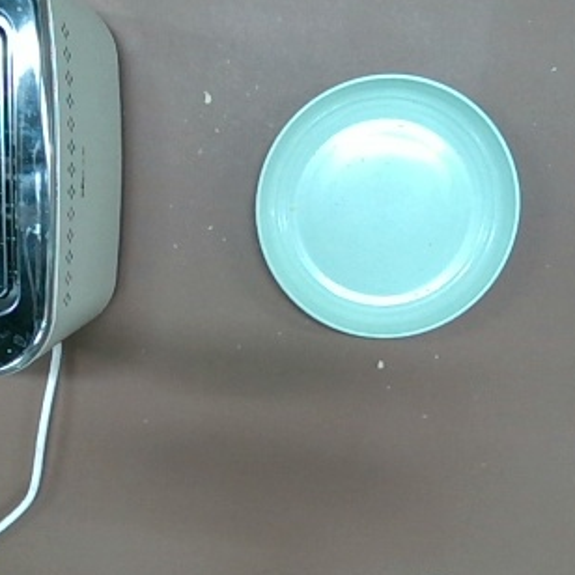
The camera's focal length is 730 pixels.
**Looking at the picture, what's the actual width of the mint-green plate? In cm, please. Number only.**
20

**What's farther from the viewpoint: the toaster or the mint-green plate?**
mint-green plate

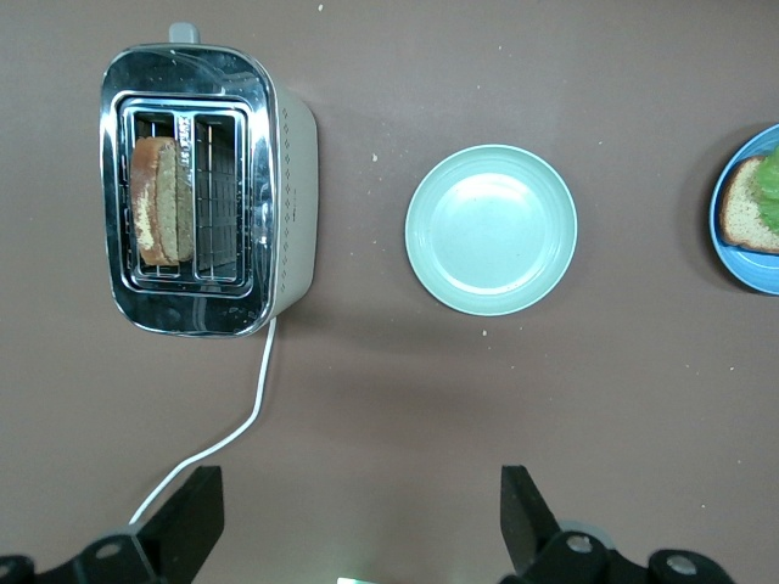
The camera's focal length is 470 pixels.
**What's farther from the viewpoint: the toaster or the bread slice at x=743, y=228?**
bread slice

